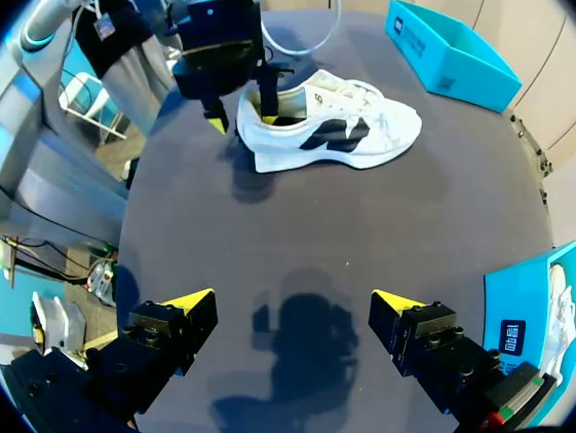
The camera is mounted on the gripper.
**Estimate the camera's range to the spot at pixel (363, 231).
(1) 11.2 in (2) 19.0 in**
1

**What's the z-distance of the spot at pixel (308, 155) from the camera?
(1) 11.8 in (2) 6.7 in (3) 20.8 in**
1

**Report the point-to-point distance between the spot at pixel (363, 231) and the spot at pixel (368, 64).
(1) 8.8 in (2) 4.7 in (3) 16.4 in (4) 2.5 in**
3

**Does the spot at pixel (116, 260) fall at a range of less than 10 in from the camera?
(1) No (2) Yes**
1

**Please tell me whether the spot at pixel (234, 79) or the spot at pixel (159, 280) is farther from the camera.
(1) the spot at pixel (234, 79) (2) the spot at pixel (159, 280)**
2

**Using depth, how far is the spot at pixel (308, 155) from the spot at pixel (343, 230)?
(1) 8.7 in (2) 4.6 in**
2

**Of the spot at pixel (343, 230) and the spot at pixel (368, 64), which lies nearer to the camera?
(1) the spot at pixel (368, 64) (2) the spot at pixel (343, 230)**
2

